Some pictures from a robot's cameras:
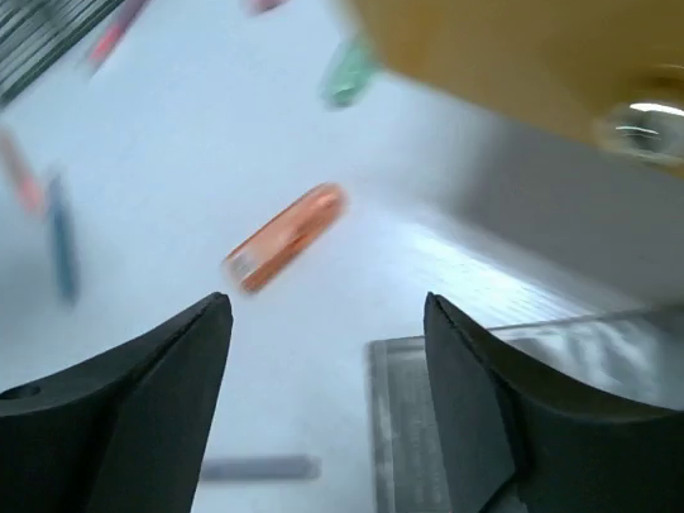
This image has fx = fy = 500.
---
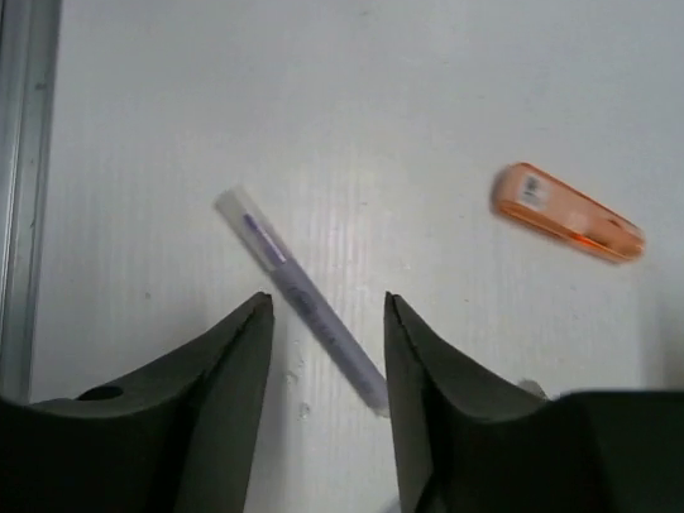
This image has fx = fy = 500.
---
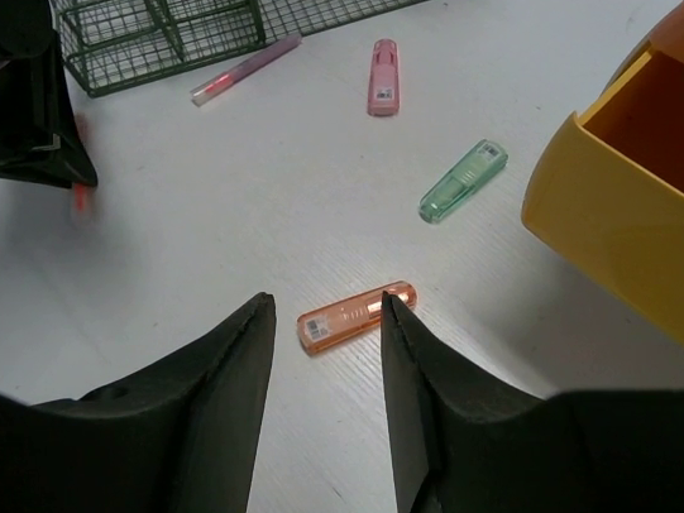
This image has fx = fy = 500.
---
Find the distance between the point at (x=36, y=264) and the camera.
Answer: about 38.8 centimetres
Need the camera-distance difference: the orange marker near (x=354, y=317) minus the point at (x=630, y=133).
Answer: about 7.7 centimetres
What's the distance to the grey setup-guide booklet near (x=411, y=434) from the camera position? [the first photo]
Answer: about 24.8 centimetres
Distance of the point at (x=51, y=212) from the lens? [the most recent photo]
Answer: about 40.9 centimetres
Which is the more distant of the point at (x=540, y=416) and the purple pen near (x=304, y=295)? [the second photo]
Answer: the purple pen near (x=304, y=295)
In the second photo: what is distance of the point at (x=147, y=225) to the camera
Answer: about 20.7 centimetres
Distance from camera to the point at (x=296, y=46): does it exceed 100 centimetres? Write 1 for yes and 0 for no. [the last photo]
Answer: 0
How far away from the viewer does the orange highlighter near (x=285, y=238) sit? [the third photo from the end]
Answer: about 30.0 centimetres
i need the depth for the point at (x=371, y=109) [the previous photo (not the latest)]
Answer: about 23.7 centimetres
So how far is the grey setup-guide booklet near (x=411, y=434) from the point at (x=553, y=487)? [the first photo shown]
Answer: about 19.7 centimetres
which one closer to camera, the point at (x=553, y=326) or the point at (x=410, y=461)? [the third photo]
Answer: the point at (x=410, y=461)
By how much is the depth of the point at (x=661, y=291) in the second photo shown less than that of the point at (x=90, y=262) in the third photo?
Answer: 12.0 centimetres
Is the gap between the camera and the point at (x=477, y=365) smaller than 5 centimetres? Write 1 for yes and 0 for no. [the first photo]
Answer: 0
